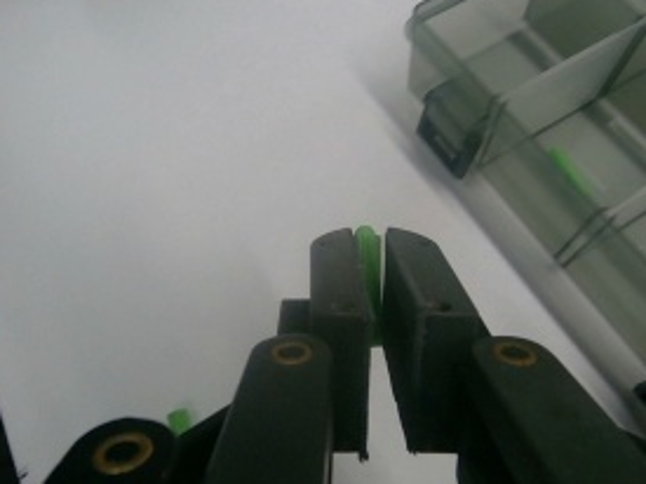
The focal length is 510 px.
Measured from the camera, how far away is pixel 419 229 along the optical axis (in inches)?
7.67

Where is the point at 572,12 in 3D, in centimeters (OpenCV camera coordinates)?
(9.7, -8.9, 19.9)

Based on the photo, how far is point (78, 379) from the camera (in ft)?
0.596

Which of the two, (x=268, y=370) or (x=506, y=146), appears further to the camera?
(x=506, y=146)

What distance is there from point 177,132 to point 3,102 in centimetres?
8.8

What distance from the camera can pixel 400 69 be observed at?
0.225 m

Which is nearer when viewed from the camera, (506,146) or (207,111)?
(506,146)

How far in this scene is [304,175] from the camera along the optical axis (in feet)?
0.683

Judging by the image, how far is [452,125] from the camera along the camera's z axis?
0.589 feet

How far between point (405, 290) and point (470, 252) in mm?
112

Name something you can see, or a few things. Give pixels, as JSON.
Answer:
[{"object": "small green plastic peg", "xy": [367, 264]}]

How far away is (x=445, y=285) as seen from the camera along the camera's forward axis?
0.275 ft

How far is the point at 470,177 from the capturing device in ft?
0.656

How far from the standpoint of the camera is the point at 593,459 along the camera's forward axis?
0.051 meters

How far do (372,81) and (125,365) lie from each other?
15.3 cm

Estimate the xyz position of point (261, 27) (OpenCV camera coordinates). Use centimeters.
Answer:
(-2.9, -10.1, 24.1)

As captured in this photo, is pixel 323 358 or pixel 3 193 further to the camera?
pixel 3 193
